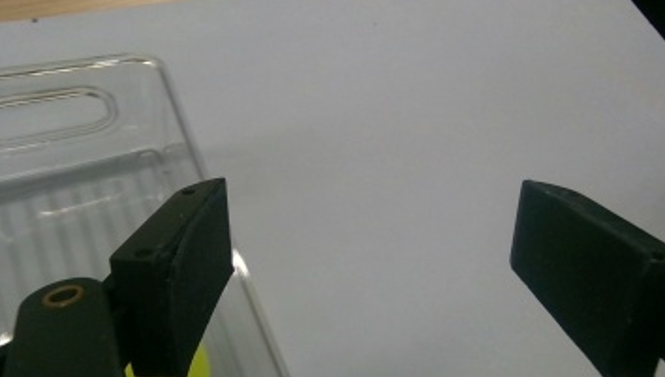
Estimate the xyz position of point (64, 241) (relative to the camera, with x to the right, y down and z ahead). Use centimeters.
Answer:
(-13.5, 2.7, 20.3)

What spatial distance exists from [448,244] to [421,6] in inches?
8.62

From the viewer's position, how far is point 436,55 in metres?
0.342

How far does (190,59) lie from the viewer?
0.879ft

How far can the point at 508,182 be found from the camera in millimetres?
306

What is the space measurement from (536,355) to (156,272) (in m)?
0.259

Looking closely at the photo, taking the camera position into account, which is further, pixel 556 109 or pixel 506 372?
pixel 556 109

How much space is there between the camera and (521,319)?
0.259 m

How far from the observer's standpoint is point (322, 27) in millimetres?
314

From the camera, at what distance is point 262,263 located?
0.738ft

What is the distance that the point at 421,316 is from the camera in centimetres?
24.0

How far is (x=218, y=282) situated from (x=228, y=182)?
0.156m

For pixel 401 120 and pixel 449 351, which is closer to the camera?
pixel 449 351

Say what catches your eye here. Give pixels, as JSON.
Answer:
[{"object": "clear tray", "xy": [46, 171]}]

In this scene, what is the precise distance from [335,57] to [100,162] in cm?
17.5

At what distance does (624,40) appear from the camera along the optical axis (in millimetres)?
446

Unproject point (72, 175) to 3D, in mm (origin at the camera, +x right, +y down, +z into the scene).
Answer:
(-139, -7, 217)

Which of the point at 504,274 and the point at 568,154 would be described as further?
the point at 568,154
